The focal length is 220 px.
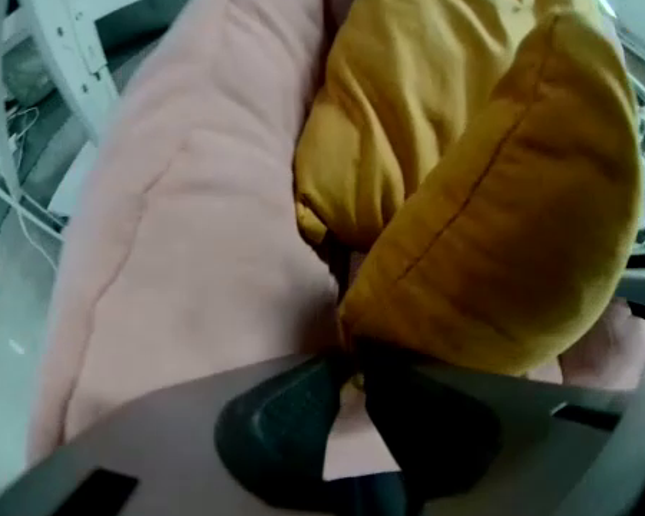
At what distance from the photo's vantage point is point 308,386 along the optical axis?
81mm

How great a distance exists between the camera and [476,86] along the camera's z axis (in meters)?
0.094

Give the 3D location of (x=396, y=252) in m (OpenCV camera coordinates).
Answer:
(0.033, -0.002, 0.094)

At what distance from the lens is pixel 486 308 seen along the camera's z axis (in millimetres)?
63

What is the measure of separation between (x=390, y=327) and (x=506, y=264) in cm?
5.9

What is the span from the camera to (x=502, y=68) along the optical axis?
3.21 inches

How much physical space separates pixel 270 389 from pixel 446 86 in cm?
17.8

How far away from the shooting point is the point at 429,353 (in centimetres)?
8.4

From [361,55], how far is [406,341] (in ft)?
0.546

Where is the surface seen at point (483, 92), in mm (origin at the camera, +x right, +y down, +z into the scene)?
(103, -109, 95)

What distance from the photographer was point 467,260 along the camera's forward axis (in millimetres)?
66

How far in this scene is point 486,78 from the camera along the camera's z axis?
0.293ft

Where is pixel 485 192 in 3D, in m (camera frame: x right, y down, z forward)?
(0.057, -0.023, 0.062)

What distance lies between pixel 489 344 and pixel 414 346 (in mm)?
32

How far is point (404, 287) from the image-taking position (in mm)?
91

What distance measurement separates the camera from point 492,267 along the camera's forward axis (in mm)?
58
